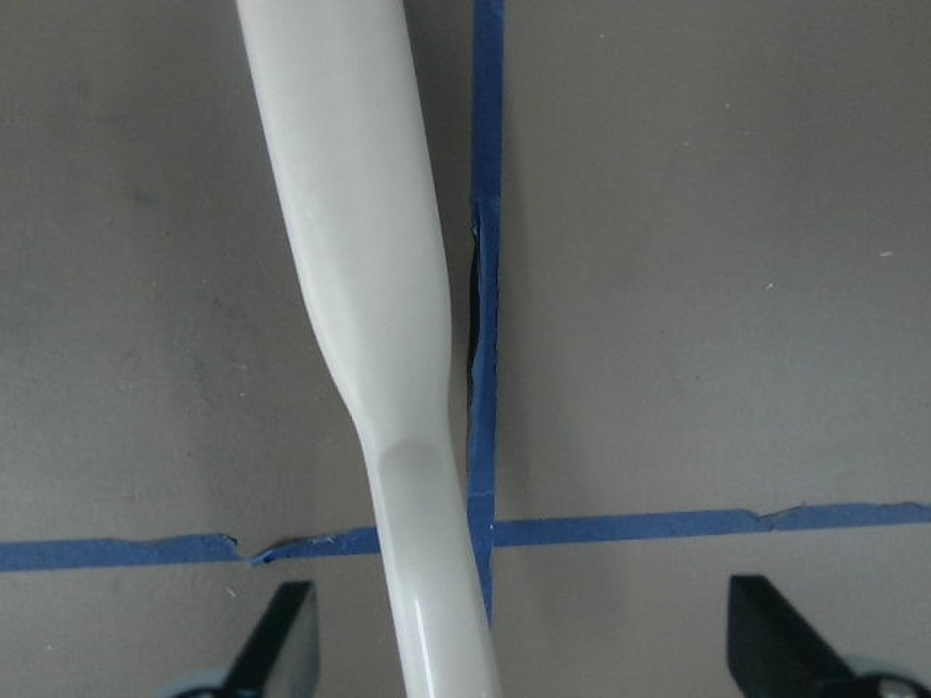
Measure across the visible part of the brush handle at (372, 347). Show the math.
True size ≈ 3.4 cm
Edge pixels: (325, 357), (451, 332)
Apparent size = √((451 − 325)² + (357 − 332)²) = 128 px
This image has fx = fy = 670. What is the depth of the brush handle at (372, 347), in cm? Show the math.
Depth = focal length × true size ÷ apparent size = 670 × 3.4 ÷ 128 = 17.8 cm
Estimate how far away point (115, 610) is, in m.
0.224
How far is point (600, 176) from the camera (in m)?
0.228
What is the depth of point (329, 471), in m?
0.229
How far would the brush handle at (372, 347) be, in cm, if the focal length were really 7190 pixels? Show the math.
Depth = focal length × true size ÷ apparent size = 7190 × 3.4 ÷ 128 = 191.0 cm
